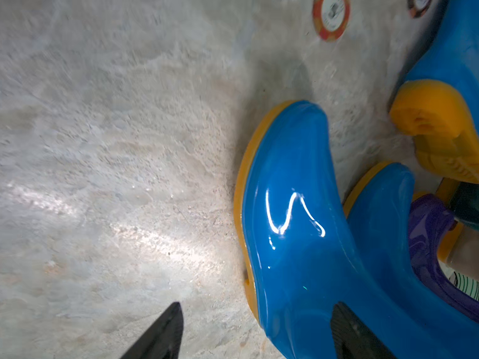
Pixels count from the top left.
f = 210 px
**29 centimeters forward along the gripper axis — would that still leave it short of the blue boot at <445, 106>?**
No.

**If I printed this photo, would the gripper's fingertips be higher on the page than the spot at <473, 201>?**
No.

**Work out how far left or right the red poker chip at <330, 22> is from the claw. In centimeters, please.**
That's 6.4 centimeters to the right.

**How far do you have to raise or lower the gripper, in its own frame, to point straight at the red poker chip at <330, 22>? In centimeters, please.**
The gripper should go 12.8 centimeters up.

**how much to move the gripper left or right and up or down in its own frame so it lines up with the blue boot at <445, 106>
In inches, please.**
It's 7.4 inches to the right and 2.5 inches up in the gripper's frame.

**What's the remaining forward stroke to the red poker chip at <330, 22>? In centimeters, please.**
16.3 centimeters along the approach axis.

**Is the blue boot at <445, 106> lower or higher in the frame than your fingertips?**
In the frame, the blue boot at <445, 106> appears higher than the fingertips.

